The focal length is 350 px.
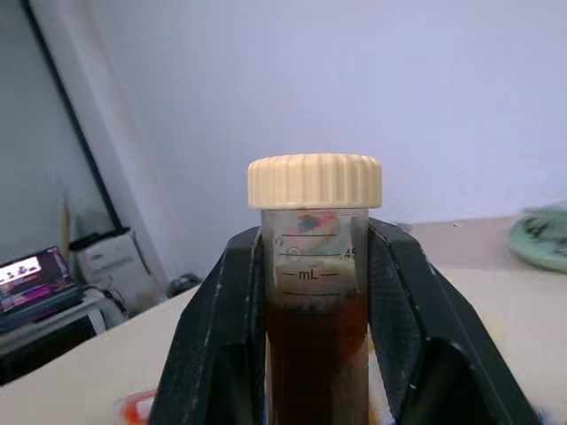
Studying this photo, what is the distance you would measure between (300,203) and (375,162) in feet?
0.070

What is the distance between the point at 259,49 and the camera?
2.674 ft

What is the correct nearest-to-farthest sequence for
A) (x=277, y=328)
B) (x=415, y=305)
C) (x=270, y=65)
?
(x=415, y=305)
(x=277, y=328)
(x=270, y=65)

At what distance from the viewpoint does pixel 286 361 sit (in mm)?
83

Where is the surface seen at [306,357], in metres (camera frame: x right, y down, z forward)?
(0.007, 0.034, 0.082)

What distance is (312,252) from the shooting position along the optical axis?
0.257 feet

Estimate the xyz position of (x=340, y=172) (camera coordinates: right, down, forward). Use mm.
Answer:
(14, -9, 76)

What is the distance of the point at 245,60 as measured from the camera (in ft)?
2.803

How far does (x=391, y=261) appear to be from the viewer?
0.073m

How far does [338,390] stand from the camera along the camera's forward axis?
0.081 m

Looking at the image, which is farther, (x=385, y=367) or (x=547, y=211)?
(x=547, y=211)

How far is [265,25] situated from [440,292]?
84.2 cm

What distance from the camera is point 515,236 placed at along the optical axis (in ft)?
1.443

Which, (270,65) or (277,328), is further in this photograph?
(270,65)

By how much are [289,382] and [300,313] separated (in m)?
0.018

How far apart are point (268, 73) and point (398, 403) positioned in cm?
83.3

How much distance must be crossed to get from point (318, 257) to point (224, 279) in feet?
0.071

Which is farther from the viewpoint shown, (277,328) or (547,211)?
(547,211)

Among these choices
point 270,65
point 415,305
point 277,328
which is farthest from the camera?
point 270,65

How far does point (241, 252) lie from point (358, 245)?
2.7cm

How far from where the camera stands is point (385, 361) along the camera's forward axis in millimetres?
77

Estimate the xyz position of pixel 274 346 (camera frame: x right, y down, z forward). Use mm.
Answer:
(-1, 33, 84)

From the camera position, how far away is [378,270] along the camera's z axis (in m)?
0.080
